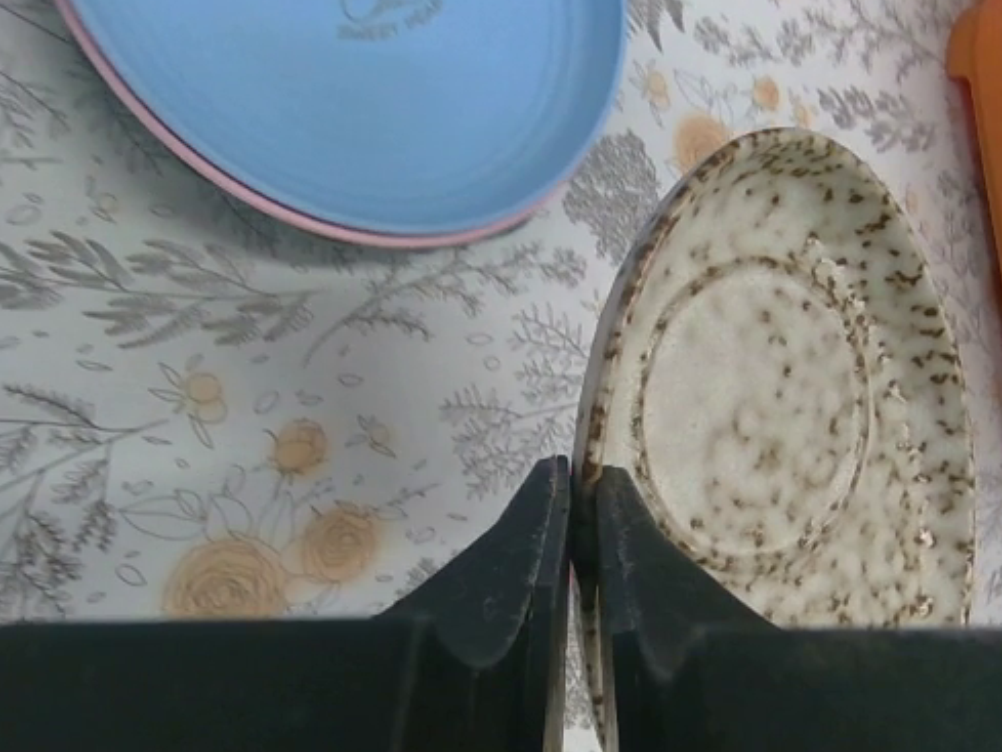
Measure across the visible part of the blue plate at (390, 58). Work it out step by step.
Actual size: about 18.0 cm
Edges: (99, 61), (619, 61)
Size in pixels = 619 - 99 = 520 px
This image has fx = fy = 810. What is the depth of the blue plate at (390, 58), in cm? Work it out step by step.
Depth = focal length * actual size / size in pixels = 810 * 18.0 / 520 = 28.0 cm
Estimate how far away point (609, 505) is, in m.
0.120
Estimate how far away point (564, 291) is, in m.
0.353
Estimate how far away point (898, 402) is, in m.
0.193
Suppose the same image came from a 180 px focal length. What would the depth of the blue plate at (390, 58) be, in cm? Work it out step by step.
Depth = focal length * actual size / size in pixels = 180 * 18.0 / 520 = 6.2 cm
